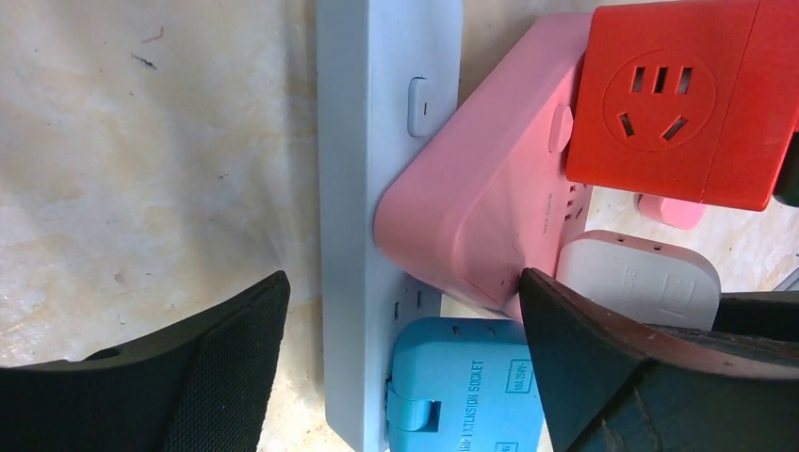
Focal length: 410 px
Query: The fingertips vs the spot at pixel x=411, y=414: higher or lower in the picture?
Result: Higher.
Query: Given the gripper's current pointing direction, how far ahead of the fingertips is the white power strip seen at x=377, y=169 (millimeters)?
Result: 10 millimeters.
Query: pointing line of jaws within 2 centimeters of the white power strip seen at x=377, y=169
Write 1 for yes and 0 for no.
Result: 0
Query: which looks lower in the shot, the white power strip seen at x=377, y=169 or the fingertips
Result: The fingertips.
